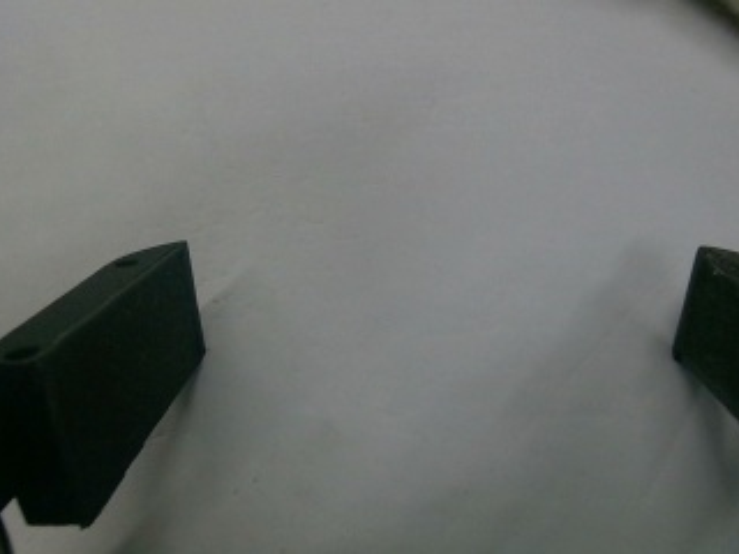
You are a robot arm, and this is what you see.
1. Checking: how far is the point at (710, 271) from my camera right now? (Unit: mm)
75 mm.
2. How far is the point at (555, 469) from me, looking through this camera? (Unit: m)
0.087 m.
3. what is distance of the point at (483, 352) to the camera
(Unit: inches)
3.8 in.
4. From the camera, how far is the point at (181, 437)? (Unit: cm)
9.3 cm.
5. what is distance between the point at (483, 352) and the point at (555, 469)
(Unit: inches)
1.0 in.
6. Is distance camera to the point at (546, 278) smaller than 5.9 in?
Yep.
